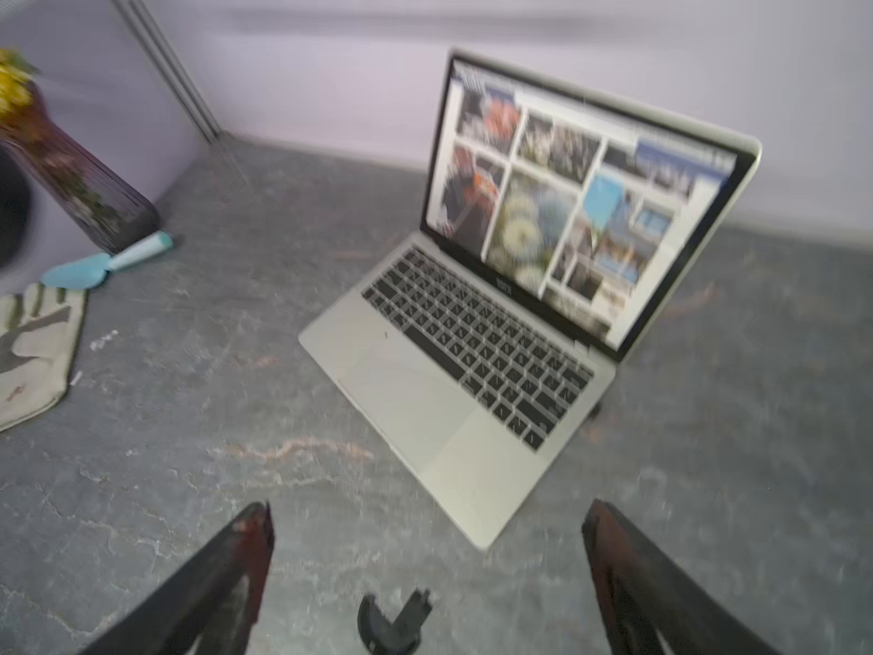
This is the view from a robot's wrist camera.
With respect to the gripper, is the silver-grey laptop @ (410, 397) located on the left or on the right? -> left
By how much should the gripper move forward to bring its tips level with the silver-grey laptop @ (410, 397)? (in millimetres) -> 256
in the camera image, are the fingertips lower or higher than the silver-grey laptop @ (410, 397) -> lower
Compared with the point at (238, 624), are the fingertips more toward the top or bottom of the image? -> top
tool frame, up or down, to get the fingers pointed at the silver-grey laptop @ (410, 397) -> down
